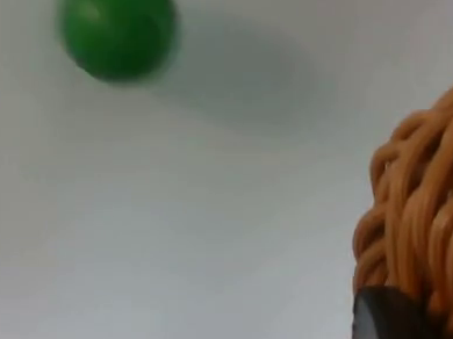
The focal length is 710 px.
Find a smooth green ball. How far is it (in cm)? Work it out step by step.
Pixel: (119, 19)
Endpoints: (59, 19), (177, 19)
Apparent size = 177 − 59 = 118 px
Real size ≈ 4.4 cm
Distance = focal length × real size / apparent size = 710 × 4.4 / 118 = 26.5 cm
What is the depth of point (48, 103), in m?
0.28
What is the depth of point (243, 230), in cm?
33.8
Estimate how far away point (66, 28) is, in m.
0.26
